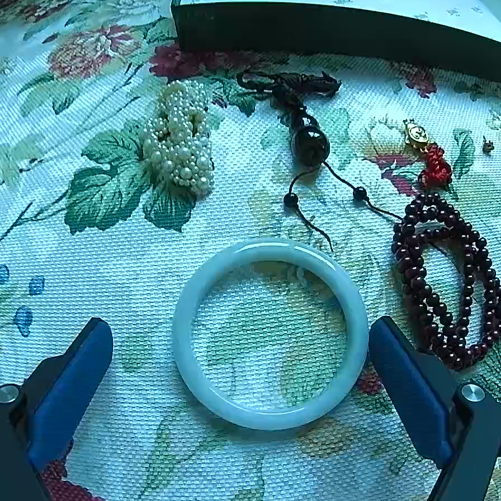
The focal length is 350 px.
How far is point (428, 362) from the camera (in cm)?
8.2
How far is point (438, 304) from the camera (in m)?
0.112
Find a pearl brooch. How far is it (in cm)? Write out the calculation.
Pixel: (174, 137)
Edge pixels: (142, 142), (209, 138)
Span in the image = √((209 - 142)² + (142 - 138)²) = 67 px
Physical span ≈ 3.1 cm
Distance from the camera = focal length × physical span / span in the image = 350 × 3.1 / 67 = 16.2 cm
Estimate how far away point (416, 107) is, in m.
0.176
